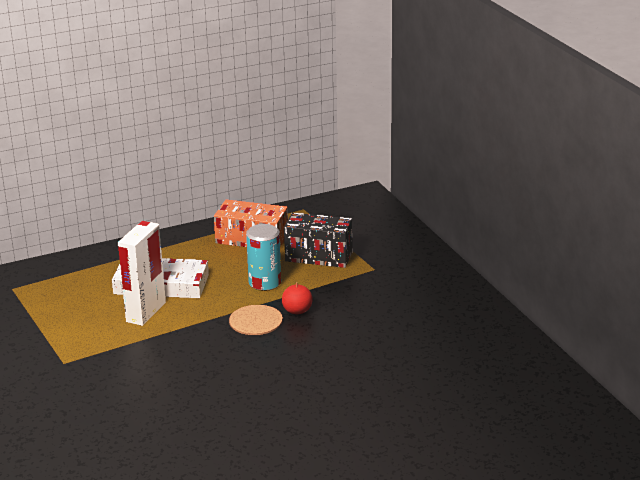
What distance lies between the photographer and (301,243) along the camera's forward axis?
2817 millimetres

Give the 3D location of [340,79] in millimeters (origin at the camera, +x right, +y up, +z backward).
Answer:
(86, 670, -5712)

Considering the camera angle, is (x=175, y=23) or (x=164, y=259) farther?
(x=175, y=23)

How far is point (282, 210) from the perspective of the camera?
9.517 ft

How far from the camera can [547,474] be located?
2231 millimetres

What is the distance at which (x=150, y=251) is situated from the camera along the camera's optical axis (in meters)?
2.615

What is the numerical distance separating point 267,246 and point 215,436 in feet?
1.602

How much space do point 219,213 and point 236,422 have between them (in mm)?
647

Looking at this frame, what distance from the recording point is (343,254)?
2.806 meters

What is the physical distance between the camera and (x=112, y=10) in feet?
9.767

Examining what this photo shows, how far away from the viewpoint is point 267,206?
2918mm

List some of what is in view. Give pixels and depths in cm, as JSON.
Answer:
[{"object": "box", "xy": [244, 217], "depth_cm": 287.6}]

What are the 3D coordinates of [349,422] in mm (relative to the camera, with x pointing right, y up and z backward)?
(51, -315, -2363)

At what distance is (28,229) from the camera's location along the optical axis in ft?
10.263

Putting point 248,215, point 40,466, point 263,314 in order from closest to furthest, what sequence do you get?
point 40,466, point 263,314, point 248,215

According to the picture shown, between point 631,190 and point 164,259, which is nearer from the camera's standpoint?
point 631,190

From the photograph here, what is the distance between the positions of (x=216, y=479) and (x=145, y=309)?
50.8 cm

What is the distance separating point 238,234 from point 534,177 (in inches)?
26.11
